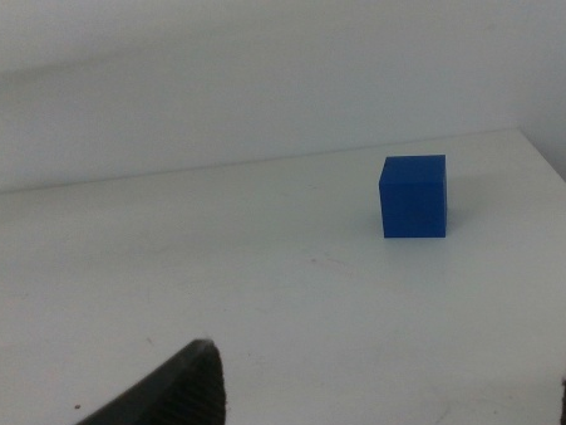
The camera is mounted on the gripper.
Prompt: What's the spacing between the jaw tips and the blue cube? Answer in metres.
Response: 0.319

